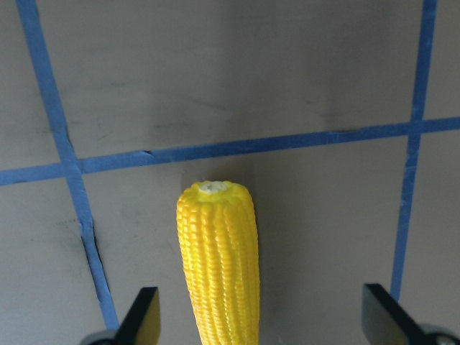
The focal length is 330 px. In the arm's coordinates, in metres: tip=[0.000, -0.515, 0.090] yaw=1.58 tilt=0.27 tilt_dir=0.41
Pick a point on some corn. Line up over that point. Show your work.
Corn: pixel (216, 218)
Where the gripper would land: (243, 239)
Error right in the picture ≈ -0.016 m
Error up in the picture ≈ 0.015 m
Picture right, in the arm's axes = (cos(yaw), sin(yaw)) = (cos(1.58), sin(1.58)) = (-0.009, 1.000)
Picture up, in the arm's axes = (-sin(yaw), cos(yaw)) = (-1.000, -0.009)
Move = error right × picture right + error up × picture up = -0.016 × (-0.009, 1.000) + 0.015 × (-1.000, -0.009) = (-0.015, -0.016) m
New position = tip + move = (0.000, -0.515) + (-0.015, -0.016) = (-0.015, -0.531) m
Distance to move = √((-0.015)² + (-0.016)²) = 0.022 m
Lined up before the move (within 0.02 m)? 0.022 ≥ 0.02, so no
